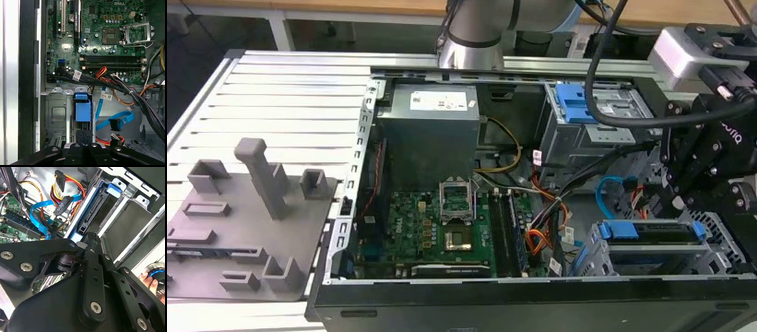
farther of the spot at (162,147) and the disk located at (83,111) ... The spot at (162,147).
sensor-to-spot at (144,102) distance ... 26 centimetres.
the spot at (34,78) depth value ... 17 centimetres.
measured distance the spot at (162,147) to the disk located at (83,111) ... 21 centimetres.
